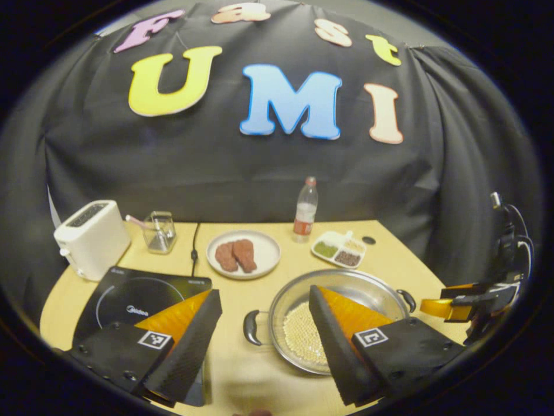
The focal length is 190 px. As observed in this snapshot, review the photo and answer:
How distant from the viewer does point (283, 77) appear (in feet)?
1.643

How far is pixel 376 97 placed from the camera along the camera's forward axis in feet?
1.857

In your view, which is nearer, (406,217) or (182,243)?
(182,243)

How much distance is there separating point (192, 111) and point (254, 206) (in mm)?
457

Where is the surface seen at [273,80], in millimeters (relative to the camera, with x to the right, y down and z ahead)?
(1, -496, 502)

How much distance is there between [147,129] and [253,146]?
0.396 meters

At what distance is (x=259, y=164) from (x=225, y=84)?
1.157ft

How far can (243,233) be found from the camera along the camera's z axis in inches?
24.18

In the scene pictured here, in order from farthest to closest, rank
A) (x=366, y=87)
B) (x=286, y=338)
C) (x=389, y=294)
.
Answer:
(x=366, y=87) > (x=389, y=294) > (x=286, y=338)

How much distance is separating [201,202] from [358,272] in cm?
58.6

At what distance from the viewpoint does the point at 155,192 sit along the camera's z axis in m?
0.601

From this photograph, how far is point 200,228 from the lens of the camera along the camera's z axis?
2.175ft

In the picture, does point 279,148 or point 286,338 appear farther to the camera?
point 279,148

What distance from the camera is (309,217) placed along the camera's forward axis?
58.7 centimetres

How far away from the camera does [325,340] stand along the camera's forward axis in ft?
0.282

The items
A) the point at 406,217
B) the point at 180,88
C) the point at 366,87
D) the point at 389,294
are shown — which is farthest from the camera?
the point at 406,217

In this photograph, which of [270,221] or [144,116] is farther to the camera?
[270,221]

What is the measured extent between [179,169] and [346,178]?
64.0 cm

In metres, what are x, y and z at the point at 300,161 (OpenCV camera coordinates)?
(0.087, -0.192, 0.654)

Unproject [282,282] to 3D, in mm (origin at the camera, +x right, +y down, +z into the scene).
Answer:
(17, 223, 459)

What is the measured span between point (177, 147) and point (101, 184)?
0.400 metres

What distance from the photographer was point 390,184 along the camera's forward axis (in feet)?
2.485

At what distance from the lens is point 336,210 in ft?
2.542
